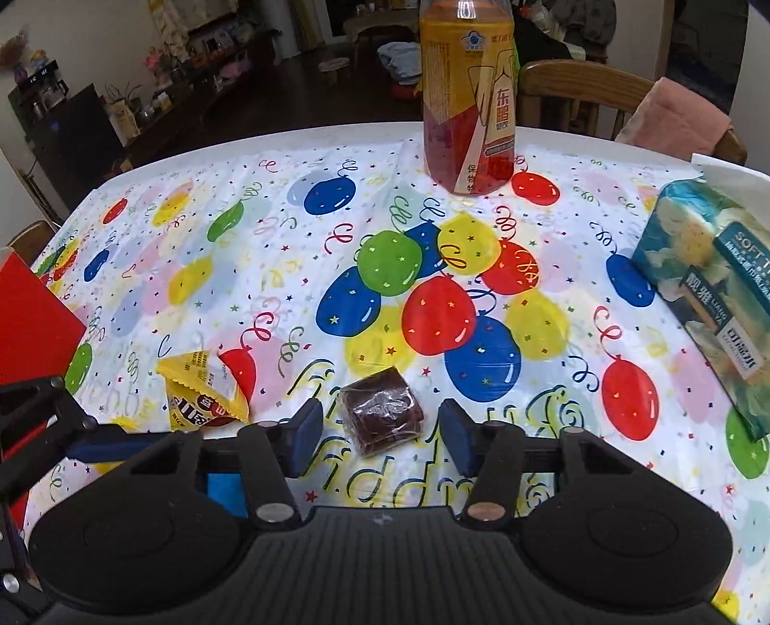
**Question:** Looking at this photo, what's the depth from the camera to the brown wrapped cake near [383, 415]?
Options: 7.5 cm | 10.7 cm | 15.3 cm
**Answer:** 15.3 cm

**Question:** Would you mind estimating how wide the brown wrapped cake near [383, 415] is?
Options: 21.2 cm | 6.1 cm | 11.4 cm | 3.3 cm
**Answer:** 3.3 cm

